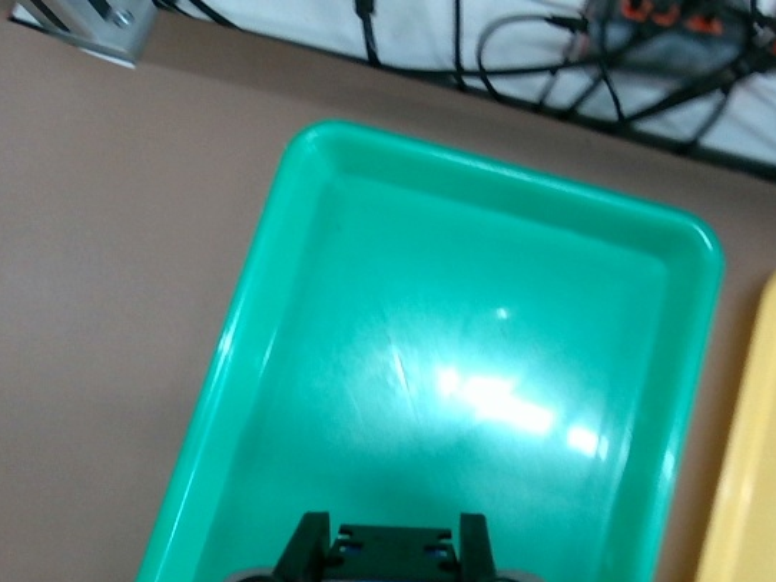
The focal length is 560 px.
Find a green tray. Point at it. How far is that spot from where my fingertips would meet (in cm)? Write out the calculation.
Where the fingertips would meet: pixel (396, 548), depth ≈ 16.4 cm
Green tray: pixel (463, 333), depth ≈ 32.0 cm
Ahead = object depth − fingertip depth = 32.0 − 16.4 = 15.6 cm
Right of the fingertips ≈ 2.8 cm
Down from the fingertips ≈ -6.7 cm
Distance = √(ahead² + right² + down²) = √(15.6² + 2.8² + (-6.7)²) = 17.2 cm
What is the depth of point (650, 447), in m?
0.295
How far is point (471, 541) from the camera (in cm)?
13.9
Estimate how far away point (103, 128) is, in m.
0.345
